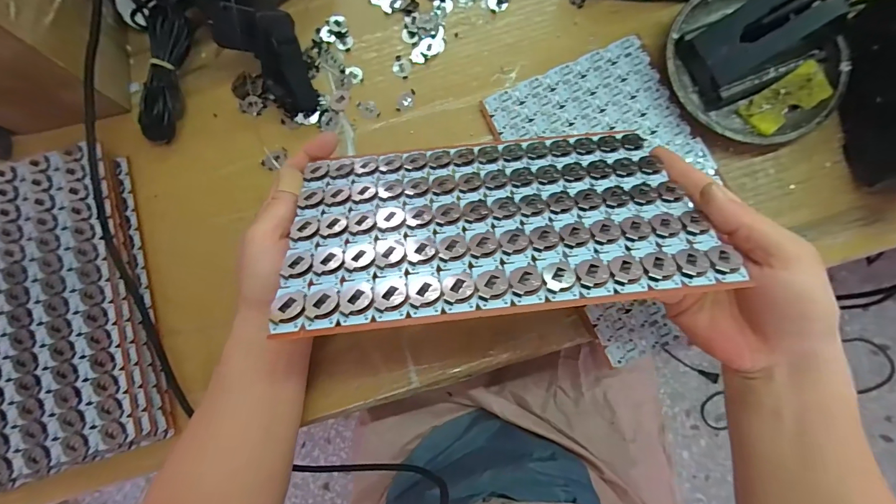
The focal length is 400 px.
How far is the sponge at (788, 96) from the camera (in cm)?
33.7
